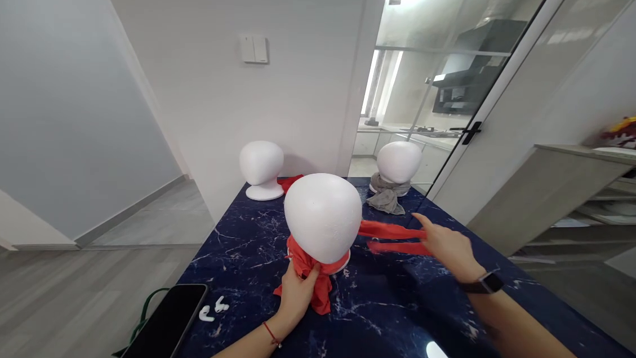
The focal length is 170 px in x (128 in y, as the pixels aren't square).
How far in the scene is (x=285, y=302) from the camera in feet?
0.975

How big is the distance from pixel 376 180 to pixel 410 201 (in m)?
0.176

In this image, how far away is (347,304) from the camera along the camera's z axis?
13.52 inches

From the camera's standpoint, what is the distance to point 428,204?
2.363ft

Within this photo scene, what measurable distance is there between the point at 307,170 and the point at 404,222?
1.741ft

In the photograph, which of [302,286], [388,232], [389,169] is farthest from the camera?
[389,169]

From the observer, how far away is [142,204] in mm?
1876

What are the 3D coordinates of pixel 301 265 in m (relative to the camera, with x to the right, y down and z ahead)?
(-0.034, 0.228, 0.340)

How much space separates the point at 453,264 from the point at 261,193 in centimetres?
60.8

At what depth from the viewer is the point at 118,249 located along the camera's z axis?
4.012 ft

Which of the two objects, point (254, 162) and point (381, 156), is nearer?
point (254, 162)

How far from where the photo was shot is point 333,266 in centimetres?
37.0

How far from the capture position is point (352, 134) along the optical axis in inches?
32.57

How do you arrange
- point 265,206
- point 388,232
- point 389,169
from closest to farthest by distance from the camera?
point 388,232 < point 265,206 < point 389,169

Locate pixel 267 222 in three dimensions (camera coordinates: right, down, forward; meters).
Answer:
(-0.168, 0.189, 0.563)

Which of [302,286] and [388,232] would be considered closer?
[302,286]

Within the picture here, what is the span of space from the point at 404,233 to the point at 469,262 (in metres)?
0.122

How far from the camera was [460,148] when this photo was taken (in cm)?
119.9

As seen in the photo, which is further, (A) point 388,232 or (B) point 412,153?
(B) point 412,153

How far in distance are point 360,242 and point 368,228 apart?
0.093 meters

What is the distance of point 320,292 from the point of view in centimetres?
33.3

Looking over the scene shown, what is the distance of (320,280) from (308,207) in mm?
217

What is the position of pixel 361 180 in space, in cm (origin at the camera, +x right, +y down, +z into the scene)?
(21.7, 1.3, 89.0)
